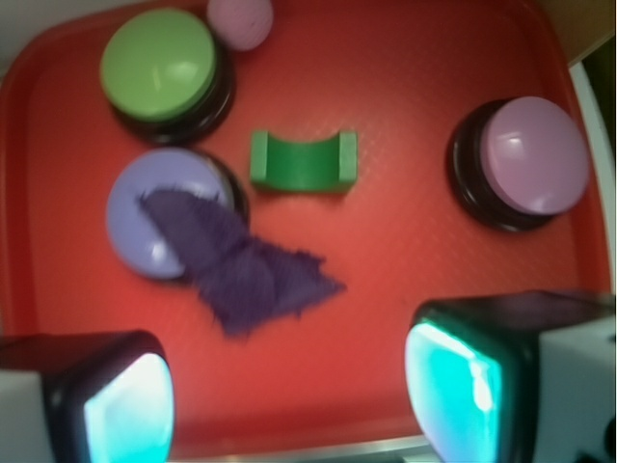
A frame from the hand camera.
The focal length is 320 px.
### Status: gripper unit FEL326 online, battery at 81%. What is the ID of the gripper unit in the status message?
The gripper unit's ID is FEL326.

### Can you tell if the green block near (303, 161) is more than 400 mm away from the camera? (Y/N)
N

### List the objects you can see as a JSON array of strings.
["red tray", "green button", "purple button", "pink button", "green arch-shaped block", "dark purple cloth", "small pink ball", "gripper fingers"]

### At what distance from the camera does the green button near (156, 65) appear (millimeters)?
183

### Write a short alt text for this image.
Colourful buttons, a green block and a purple cloth on a red tray, seen from above.

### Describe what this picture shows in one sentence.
A gripper is held over a red tray that contains three round buttons, a green arch-shaped block, a small pink ball and a dark purple cloth.

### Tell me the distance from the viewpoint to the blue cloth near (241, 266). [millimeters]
159

